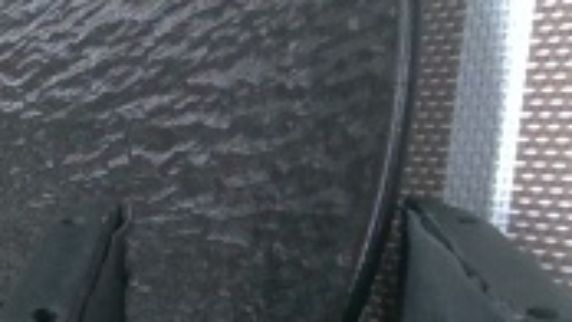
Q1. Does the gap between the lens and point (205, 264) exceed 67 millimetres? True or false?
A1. true

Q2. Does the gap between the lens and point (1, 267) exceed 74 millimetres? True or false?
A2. true

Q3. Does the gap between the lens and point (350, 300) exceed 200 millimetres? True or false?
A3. false

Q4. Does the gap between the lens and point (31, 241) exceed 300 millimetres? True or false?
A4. false

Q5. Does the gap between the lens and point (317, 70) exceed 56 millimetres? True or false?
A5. true

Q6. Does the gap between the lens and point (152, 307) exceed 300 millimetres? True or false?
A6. false

